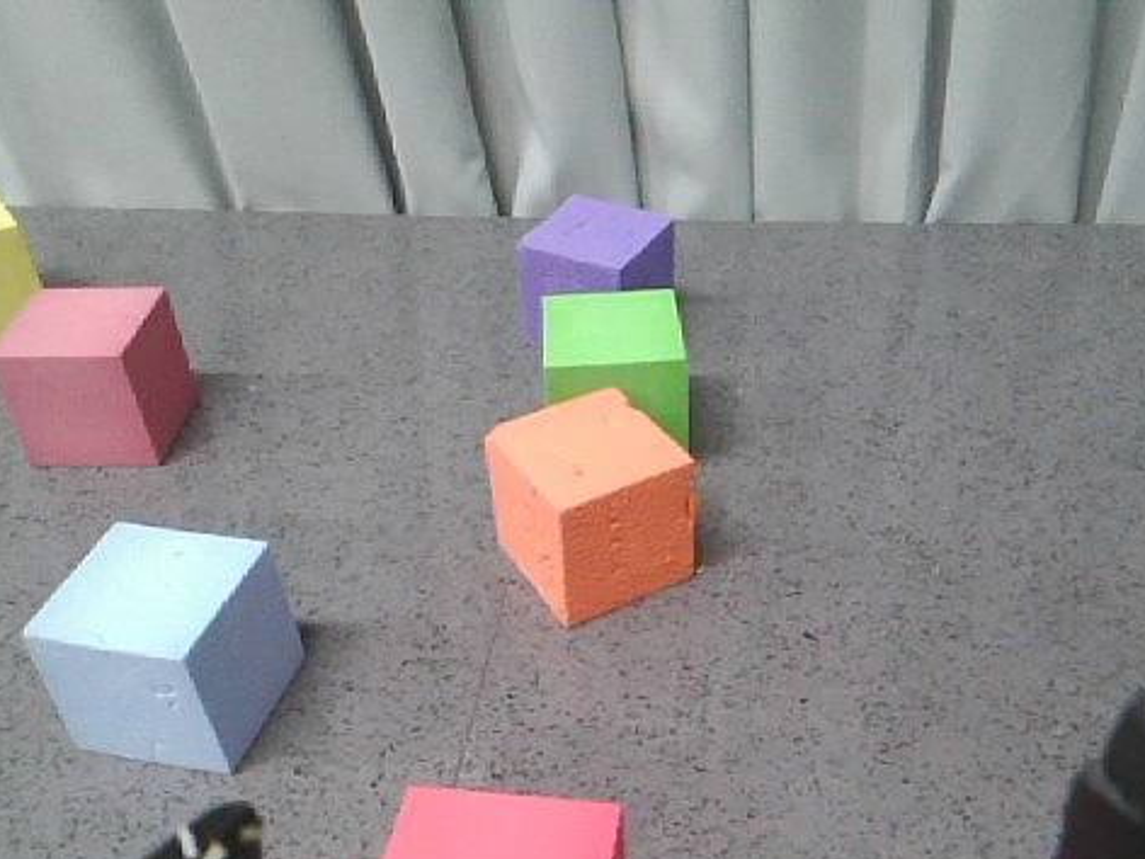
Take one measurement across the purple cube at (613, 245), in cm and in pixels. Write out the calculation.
Actual size ~ 8.2 cm
Edge pixels: (521, 284), (671, 221)
Apparent size = sqrt((671 - 521)**2 + (284 - 221)**2) = 163 px
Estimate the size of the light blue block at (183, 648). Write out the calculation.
Actual size ~ 9.4 cm
Edge pixels: (28, 626), (299, 665)
Apparent size = sqrt((299 - 28)**2 + (665 - 626)**2) = 274 px
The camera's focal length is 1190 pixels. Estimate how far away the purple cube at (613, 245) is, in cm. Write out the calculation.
Distance from the camera = focal length * actual size / apparent size = 1190 * 8.2 / 163 = 59.9 cm
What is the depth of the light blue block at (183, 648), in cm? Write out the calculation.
Distance from the camera = focal length * actual size / apparent size = 1190 * 9.4 / 274 = 40.8 cm
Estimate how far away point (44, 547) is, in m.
0.518
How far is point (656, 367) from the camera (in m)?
0.510
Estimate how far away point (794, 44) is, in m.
0.665
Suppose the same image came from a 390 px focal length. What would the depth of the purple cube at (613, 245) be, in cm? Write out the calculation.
Distance from the camera = focal length * actual size / apparent size = 390 * 8.2 / 163 = 19.6 cm
